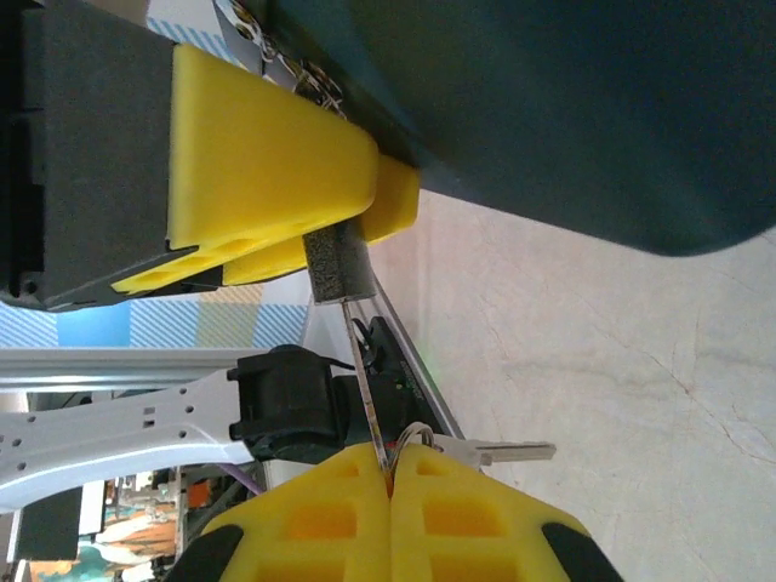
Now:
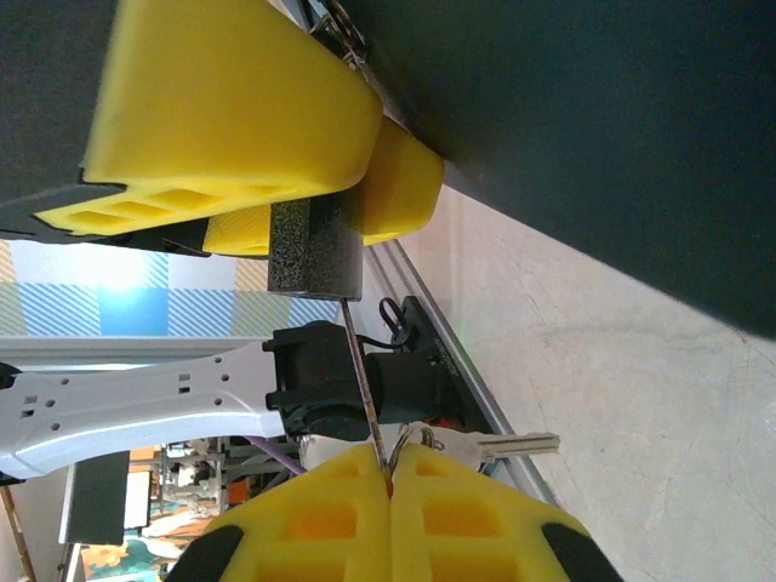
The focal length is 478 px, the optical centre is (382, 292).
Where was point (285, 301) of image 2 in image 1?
[251, 312]
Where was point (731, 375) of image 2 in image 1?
[675, 422]
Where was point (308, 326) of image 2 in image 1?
[273, 352]
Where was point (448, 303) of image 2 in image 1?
[414, 326]
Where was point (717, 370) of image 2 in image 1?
[663, 417]
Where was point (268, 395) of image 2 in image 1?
[232, 426]
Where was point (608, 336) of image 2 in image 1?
[565, 375]
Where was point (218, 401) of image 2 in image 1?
[183, 434]
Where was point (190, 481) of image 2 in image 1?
[148, 483]
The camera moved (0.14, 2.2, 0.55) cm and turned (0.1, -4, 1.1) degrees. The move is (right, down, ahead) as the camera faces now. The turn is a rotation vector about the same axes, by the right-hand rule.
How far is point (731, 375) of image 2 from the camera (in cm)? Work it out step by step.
Same point in image 1: (675, 422)
Lens distortion: small
Without the rotation = (675, 422) rotated by (-0.1, 4, -1.1) degrees = (726, 423)
Disparity in y = 423 - 375 = 48 px
Pixels from centre = 423 - 292 = 131 px
Depth = (focal length * move down - pixels from centre * move ahead) / disparity = (478 * 2.2 - 131 * 0.55) / 48 = (1051.6 - 72.05) / 48 = 979.55 / 48 = 20.4 cm
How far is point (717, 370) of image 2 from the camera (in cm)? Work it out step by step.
Same point in image 1: (663, 417)
Lens distortion: small
Without the rotation = (663, 417) rotated by (-0.1, 4, -1.1) degrees = (713, 418)
Disparity in y = 418 - 370 = 48 px
Pixels from centre = 418 - 292 = 126 px
Depth = (focal length * move down - pixels from centre * move ahead) / disparity = (478 * 2.2 - 126 * 0.55) / 48 = (1051.6 - 69.3) / 48 = 982.3 / 48 = 20.5 cm
